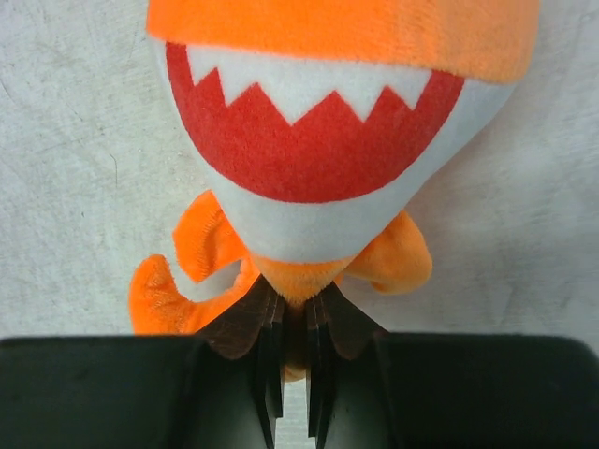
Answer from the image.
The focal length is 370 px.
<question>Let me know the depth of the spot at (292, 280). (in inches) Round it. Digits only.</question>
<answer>4</answer>
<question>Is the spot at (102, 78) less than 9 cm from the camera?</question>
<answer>no</answer>
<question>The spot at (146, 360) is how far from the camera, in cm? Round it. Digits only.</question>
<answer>3</answer>
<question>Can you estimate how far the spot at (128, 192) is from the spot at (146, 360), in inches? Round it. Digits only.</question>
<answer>8</answer>
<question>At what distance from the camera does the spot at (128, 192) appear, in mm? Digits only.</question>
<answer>218</answer>
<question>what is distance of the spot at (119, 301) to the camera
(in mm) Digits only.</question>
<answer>227</answer>
